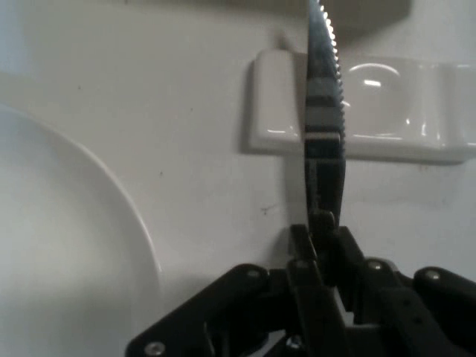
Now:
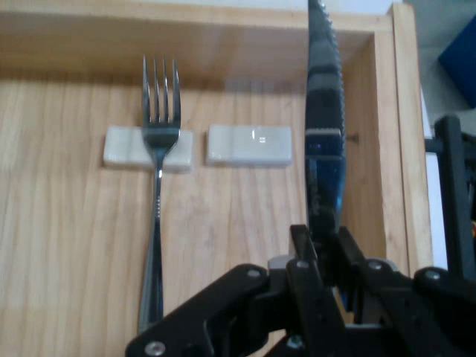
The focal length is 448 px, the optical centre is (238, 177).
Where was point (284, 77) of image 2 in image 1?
out of view
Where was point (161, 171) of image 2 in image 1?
out of view
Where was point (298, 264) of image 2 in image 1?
on the gripper
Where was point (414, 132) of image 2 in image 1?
out of view
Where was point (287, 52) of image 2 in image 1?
out of view
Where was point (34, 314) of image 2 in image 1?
out of view
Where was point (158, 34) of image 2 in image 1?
out of view
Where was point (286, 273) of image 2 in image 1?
on the gripper
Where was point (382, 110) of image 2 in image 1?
out of view
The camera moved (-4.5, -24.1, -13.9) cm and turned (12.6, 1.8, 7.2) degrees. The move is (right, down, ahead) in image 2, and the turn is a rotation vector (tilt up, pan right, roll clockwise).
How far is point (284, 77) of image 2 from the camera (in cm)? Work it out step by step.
Match in image 1: out of view, so can't triangulate
Depth by eye: about 41.4 cm
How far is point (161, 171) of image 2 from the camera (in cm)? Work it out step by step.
Match in image 1: out of view, so can't triangulate
Depth by eye: about 38.2 cm
